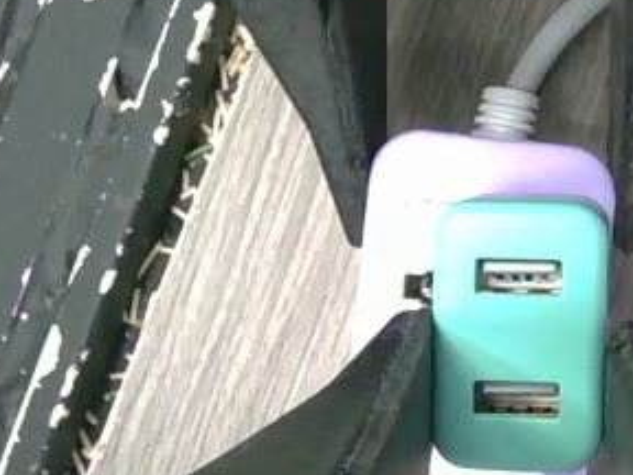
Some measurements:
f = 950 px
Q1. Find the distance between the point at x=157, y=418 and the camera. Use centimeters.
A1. roughly 23.6 cm

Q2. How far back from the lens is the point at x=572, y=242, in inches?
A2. roughly 5.3 in

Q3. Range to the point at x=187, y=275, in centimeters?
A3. roughly 23.6 cm

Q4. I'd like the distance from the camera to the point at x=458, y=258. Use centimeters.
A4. roughly 13.7 cm

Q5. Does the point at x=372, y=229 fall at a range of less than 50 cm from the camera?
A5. yes

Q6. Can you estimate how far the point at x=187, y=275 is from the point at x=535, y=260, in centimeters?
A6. roughly 11.8 cm

